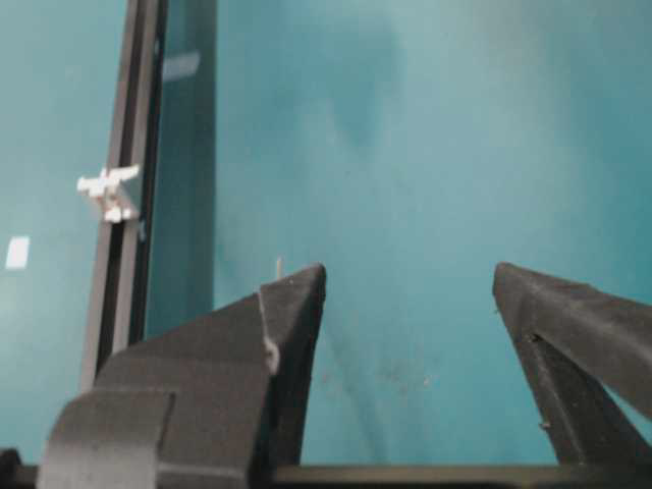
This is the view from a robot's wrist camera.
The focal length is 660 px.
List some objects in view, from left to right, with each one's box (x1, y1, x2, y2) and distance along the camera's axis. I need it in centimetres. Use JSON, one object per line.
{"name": "white plastic clip", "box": [77, 165, 142, 223], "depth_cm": 29.8}
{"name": "metal rail", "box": [79, 0, 167, 391], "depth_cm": 29.4}

